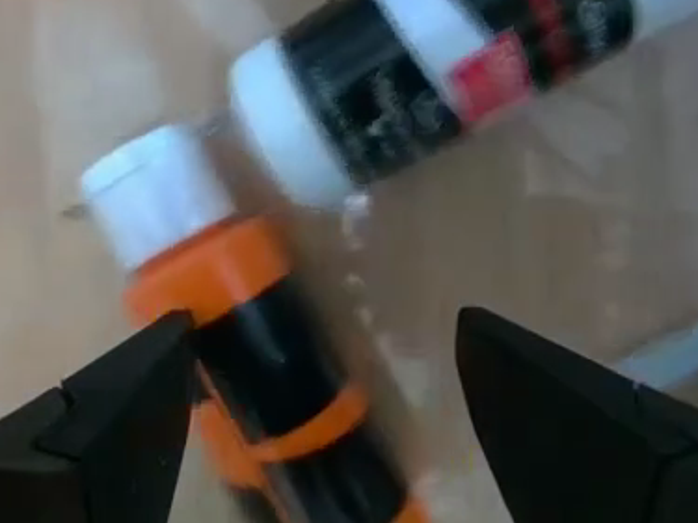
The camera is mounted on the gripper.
How wide should I open the fingers to get around the cap at (155, 192)? Report lengths in inches.
Approx. 1.0 in
How much distance separates the camera from the cap at (155, 192)? Report lengths in inches.
Approx. 4.5 in
Give the 3D distance separating the orange paint bottle at (300, 458) and the cap at (155, 192). Report lengths in inches.
Approx. 2.3 in
